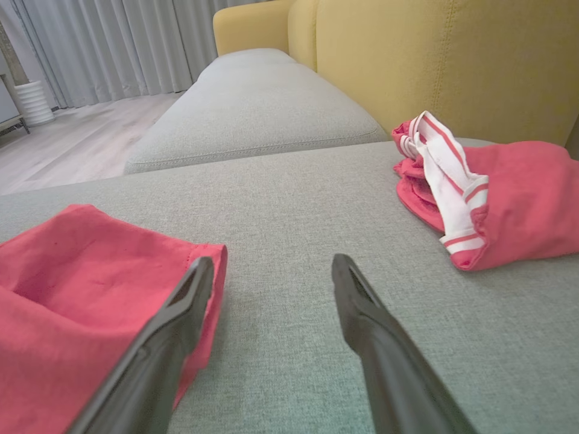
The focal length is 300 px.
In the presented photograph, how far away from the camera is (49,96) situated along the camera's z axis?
3337mm

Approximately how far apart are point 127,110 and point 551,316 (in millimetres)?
3416

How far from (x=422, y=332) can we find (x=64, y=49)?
4.379 m

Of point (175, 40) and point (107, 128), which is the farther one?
point (175, 40)

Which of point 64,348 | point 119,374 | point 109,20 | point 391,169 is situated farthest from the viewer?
point 109,20

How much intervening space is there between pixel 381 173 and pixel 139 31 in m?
3.869

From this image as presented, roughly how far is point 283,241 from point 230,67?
1.501 m

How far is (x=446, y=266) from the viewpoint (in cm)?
20.7

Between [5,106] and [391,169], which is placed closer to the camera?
[391,169]

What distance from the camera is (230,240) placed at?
24.0 centimetres

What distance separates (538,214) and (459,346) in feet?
0.401

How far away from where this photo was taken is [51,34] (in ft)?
10.054

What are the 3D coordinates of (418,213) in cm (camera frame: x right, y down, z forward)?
(10.5, -0.3, 25.1)

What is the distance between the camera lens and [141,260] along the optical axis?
0.559 ft

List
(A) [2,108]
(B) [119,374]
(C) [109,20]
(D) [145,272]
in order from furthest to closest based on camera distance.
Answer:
(C) [109,20] → (A) [2,108] → (D) [145,272] → (B) [119,374]

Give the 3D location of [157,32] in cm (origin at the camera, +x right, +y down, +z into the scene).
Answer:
(-142.6, -199.1, 322.4)

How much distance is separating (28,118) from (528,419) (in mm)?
3801

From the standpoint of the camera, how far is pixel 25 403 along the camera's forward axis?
11.9 cm

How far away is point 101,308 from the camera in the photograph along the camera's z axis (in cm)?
15.0

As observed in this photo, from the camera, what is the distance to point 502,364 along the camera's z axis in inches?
5.91

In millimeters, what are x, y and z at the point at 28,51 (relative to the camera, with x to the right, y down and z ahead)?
(-2751, -1763, 2969)

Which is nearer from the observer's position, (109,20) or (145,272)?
(145,272)

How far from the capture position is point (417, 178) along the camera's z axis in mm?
283
